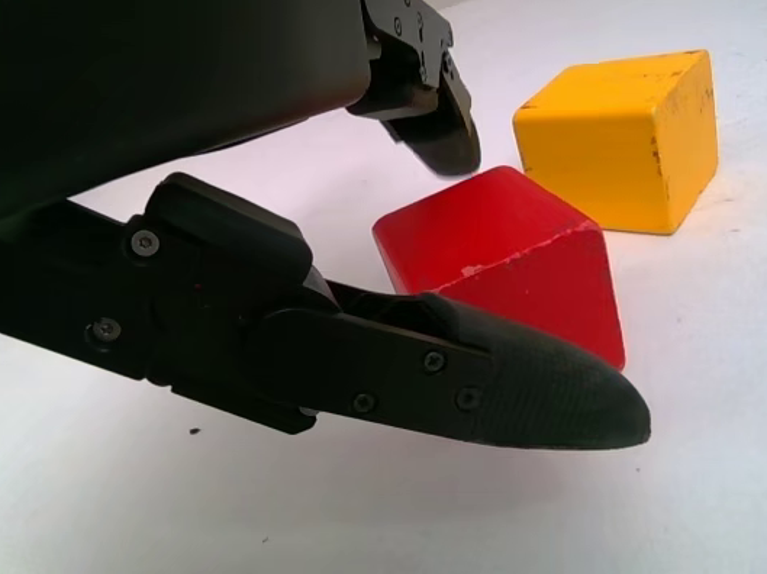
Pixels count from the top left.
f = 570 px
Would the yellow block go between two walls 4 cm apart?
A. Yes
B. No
B
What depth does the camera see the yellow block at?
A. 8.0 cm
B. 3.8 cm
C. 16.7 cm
C
